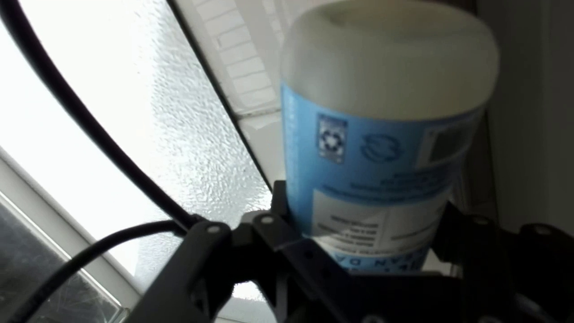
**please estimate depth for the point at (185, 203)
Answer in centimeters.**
26.5

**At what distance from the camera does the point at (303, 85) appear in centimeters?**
8.9

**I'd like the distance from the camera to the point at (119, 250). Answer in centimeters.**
38.2

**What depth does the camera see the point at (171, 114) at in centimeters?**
20.4

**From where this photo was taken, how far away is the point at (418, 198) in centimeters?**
10.1

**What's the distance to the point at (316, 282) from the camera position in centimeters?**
8.3

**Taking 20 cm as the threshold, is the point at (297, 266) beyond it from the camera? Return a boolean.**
false

